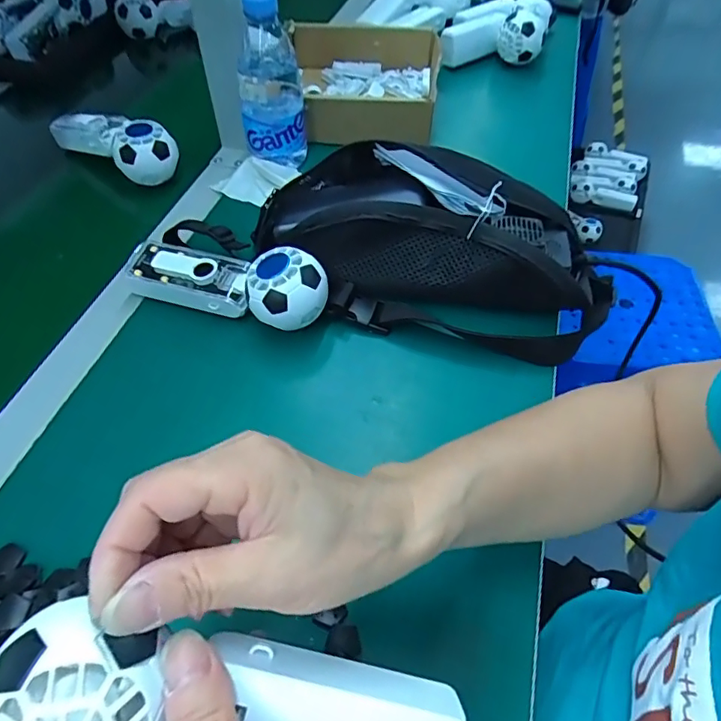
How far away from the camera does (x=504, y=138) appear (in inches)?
31.55

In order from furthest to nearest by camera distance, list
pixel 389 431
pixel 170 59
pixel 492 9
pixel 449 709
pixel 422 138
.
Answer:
pixel 170 59, pixel 492 9, pixel 422 138, pixel 389 431, pixel 449 709

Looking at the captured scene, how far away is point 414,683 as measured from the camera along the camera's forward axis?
0.703 ft

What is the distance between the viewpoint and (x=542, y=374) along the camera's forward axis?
0.404m

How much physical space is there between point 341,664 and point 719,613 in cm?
15.5

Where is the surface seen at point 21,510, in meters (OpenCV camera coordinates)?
(-0.218, 0.097, 0.333)

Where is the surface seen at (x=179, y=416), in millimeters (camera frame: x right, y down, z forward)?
(-132, 41, 378)

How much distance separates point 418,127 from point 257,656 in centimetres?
55.4

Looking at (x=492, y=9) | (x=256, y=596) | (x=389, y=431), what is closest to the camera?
(x=256, y=596)

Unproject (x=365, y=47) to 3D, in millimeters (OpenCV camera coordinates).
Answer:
(7, -422, 699)

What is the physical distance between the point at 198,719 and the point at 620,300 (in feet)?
2.940

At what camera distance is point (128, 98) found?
2.857 ft

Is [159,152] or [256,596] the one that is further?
[159,152]

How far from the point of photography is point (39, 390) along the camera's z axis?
0.396 m

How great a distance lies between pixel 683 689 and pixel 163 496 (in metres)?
0.215

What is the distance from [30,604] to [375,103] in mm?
534

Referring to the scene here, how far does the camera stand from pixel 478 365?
16.16 inches

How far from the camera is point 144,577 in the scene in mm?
176

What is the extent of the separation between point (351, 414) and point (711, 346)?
27.86 inches

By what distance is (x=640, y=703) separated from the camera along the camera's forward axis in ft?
0.771

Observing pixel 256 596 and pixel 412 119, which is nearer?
pixel 256 596

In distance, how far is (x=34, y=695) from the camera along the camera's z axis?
16.0 centimetres

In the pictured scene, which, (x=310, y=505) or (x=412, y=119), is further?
(x=412, y=119)
